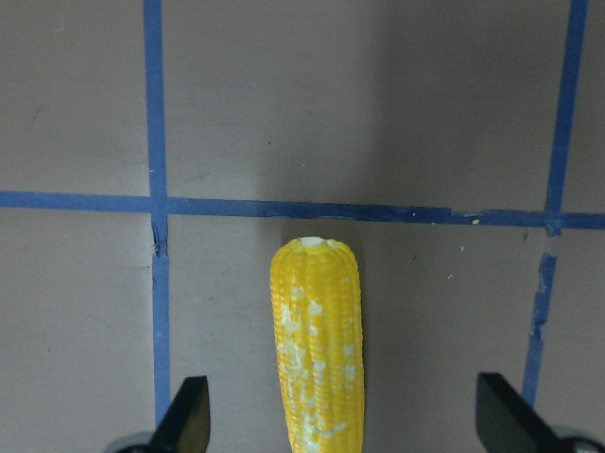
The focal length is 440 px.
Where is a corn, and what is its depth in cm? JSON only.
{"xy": [316, 294], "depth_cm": 22.3}
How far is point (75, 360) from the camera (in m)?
0.280
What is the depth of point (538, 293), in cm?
27.5
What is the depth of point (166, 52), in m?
0.244
